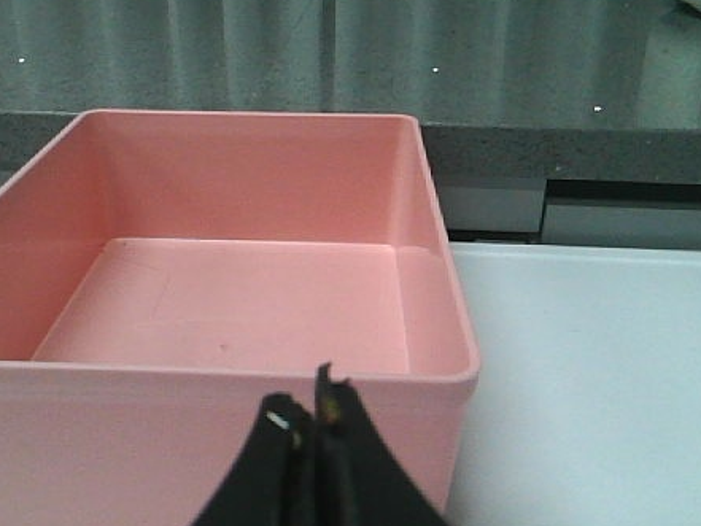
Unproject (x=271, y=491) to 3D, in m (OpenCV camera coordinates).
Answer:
(-0.009, 0.024, 0.084)

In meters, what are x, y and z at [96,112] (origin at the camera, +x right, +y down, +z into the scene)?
(-0.182, -0.108, 0.548)

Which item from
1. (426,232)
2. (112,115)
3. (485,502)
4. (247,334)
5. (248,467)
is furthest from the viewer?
(112,115)

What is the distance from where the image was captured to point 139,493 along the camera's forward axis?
306 millimetres

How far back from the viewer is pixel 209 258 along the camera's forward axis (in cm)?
56.4

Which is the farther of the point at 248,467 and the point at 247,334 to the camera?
the point at 247,334

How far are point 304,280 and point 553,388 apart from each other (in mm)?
181

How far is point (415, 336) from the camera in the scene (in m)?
0.437

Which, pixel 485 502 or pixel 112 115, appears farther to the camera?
pixel 112 115

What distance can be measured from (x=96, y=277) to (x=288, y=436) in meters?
0.468

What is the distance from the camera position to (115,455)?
295 millimetres

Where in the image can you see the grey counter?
(271, 50)

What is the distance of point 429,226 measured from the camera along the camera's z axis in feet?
1.343

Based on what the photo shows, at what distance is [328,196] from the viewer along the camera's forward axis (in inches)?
22.55

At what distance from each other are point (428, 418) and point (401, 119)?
307 mm

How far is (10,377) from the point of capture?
0.904ft

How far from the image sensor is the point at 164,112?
0.550 m

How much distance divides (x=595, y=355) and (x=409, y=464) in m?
0.220
